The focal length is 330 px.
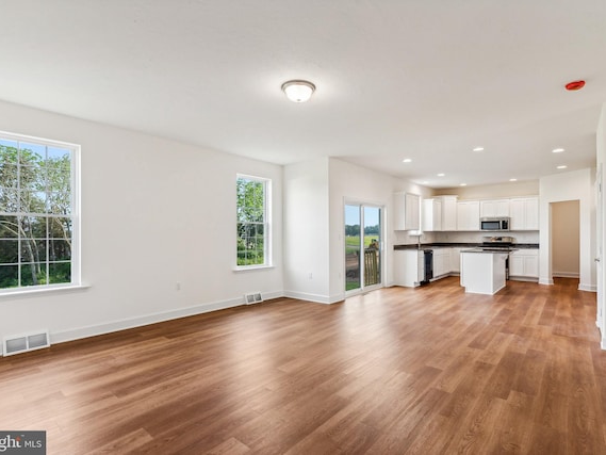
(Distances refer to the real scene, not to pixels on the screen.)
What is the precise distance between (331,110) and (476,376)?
10.1 feet

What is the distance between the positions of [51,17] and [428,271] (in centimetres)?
826

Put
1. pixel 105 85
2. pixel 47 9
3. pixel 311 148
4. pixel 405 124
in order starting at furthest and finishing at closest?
pixel 311 148 > pixel 405 124 > pixel 105 85 > pixel 47 9

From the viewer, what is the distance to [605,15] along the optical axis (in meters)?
2.04

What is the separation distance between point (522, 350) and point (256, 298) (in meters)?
4.19

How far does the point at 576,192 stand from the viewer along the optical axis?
730 centimetres

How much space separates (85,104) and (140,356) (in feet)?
9.17

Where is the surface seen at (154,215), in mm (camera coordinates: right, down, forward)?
(-2153, -171, 4838)

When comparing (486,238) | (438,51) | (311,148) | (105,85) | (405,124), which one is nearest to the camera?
(438,51)

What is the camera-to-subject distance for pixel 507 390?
261cm

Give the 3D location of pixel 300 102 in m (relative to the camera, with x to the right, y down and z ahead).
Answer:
(-0.02, -1.35, 3.53)

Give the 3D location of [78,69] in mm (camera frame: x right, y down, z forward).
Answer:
(-1933, -1359, 2880)

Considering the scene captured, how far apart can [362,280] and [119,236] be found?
467 cm

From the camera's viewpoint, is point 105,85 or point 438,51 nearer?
point 438,51

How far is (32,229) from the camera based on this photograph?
12.8 ft

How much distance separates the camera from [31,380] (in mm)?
2954

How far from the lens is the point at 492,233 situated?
9449mm

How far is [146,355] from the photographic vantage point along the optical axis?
353cm

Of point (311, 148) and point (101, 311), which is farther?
point (311, 148)

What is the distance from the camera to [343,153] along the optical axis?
19.2 ft

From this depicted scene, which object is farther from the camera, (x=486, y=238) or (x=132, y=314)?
(x=486, y=238)

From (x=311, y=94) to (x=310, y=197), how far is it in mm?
3147

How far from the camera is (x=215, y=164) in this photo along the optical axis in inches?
221
